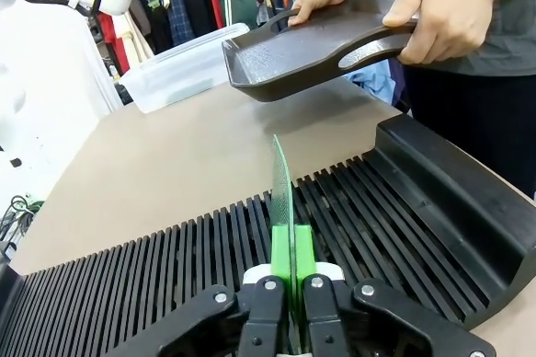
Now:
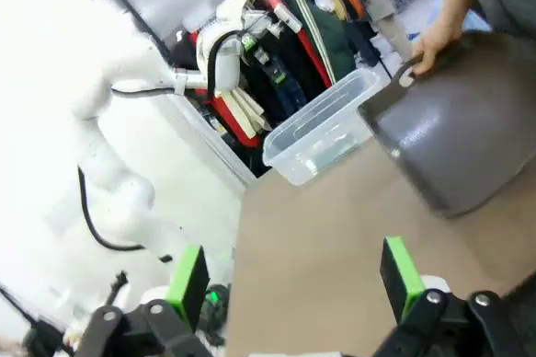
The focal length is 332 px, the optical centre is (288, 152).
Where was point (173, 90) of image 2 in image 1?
[67, 2]
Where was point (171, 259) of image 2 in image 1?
[20, 163]
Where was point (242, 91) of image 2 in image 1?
[141, 36]
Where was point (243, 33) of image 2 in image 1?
out of view
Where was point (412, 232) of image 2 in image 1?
[214, 147]
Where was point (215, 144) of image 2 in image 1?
[105, 86]
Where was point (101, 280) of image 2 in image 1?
out of view
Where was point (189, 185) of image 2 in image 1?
[70, 118]
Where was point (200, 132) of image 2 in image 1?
[94, 70]
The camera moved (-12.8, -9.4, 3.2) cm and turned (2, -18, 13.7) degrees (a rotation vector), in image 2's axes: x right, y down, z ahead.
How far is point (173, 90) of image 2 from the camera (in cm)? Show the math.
Same point in image 1: (67, 2)
Lens distortion: too large to triangulate
Depth ≈ 85.2 cm
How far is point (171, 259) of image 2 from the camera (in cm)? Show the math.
Same point in image 1: (20, 163)
Lens distortion: too large to triangulate
Depth ≈ 88.4 cm
